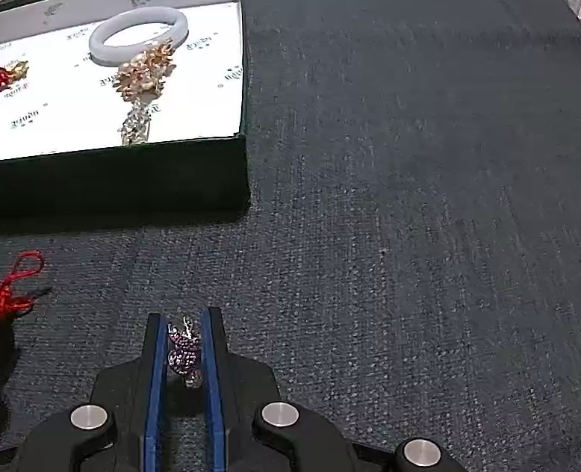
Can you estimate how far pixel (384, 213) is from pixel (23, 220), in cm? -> 15.5
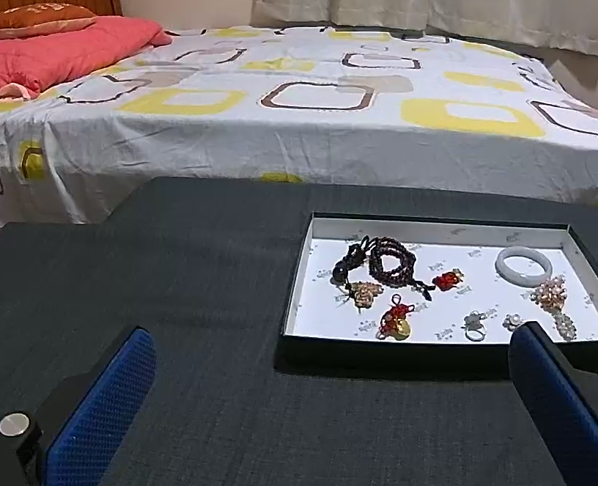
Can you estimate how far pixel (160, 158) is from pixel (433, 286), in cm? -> 54.6
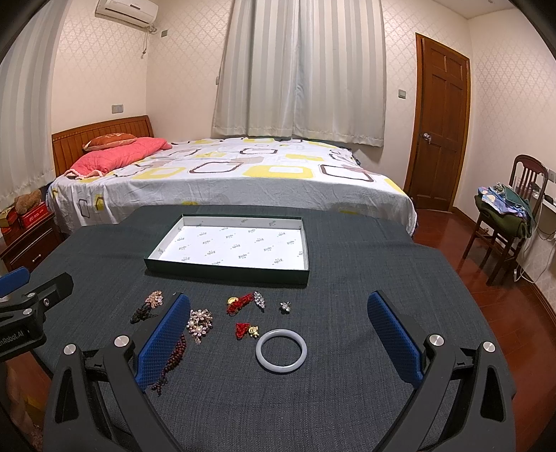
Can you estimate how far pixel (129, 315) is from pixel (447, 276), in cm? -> 65.7
